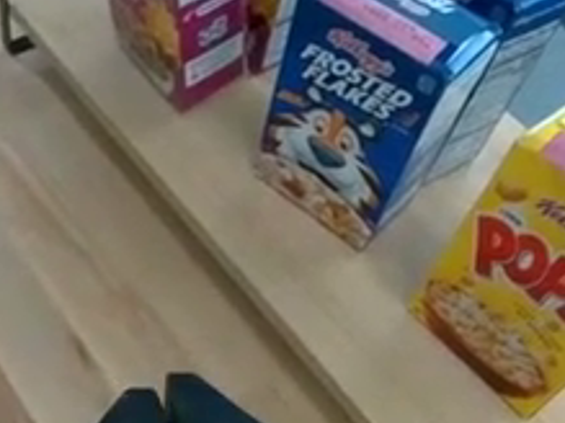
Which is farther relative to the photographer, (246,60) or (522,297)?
(246,60)

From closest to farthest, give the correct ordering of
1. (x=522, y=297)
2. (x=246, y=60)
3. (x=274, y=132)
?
(x=522, y=297)
(x=274, y=132)
(x=246, y=60)

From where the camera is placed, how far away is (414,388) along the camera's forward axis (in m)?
0.404

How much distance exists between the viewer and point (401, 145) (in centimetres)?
38.4

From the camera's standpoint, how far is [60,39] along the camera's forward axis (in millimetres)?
496

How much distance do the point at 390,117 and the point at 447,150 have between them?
0.230ft

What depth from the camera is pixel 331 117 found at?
397 millimetres

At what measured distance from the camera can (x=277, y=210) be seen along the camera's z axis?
0.450 meters

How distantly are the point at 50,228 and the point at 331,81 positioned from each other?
18.5 cm

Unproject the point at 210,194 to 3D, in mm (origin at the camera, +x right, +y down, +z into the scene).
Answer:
(-39, -9, 447)

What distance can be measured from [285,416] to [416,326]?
0.256 feet

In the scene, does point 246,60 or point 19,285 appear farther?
point 246,60

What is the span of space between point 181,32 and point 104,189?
0.115m

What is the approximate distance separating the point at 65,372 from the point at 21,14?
228mm

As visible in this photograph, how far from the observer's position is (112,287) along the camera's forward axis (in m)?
0.452

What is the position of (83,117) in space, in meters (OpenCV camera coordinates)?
(-0.126, -0.060, 0.523)

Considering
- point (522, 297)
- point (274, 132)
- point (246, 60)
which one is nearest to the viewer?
point (522, 297)

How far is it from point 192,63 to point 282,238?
10.5 cm

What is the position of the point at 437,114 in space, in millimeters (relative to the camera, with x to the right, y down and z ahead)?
(60, -39, 371)

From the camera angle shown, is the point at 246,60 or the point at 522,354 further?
the point at 246,60

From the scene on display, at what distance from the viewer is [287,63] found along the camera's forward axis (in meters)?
0.396

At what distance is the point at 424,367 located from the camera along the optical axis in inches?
16.19

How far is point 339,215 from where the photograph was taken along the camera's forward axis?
1.426 feet
